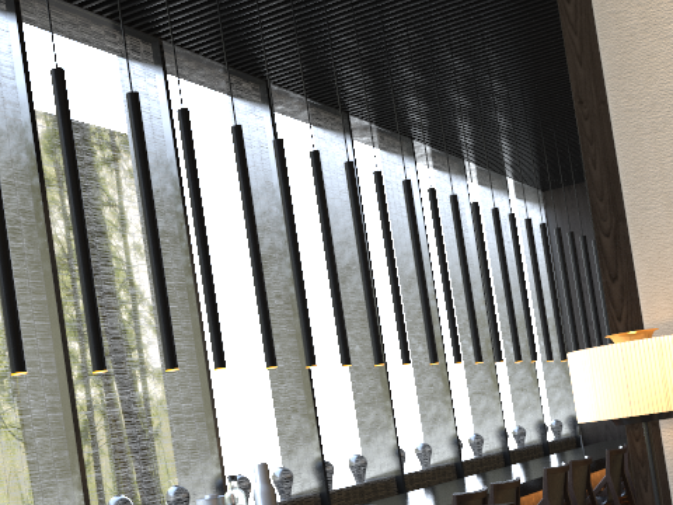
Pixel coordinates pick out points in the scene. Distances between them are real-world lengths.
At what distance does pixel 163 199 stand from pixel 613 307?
4532 millimetres

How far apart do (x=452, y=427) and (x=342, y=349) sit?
16.6ft

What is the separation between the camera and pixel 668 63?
4.05 m

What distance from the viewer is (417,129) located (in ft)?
39.5

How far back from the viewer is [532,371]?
1478 centimetres

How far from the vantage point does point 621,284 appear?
13.3ft

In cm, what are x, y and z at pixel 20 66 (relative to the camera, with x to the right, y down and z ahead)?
(-175, -103, 691)

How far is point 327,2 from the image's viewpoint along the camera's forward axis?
324 inches

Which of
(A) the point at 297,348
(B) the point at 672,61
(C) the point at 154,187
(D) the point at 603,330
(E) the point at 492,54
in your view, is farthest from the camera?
(D) the point at 603,330

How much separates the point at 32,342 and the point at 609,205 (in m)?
3.54

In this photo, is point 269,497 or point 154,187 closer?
point 269,497

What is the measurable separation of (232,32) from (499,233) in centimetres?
302

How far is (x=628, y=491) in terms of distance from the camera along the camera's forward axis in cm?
924

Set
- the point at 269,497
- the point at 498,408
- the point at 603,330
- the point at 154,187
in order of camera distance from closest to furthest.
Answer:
1. the point at 269,497
2. the point at 154,187
3. the point at 498,408
4. the point at 603,330

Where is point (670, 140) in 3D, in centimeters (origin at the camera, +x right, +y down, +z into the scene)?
(102, -33, 403)

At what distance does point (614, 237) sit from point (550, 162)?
10.7 meters

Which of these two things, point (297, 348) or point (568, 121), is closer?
point (297, 348)

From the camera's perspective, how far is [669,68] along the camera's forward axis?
4.05 m

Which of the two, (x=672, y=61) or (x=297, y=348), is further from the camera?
(x=297, y=348)

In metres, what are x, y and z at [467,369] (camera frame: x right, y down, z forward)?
(1.33, 1.20, 12.80)

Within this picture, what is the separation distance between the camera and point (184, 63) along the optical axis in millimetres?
8709

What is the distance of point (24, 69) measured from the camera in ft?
22.7

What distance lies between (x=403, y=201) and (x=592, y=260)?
460cm
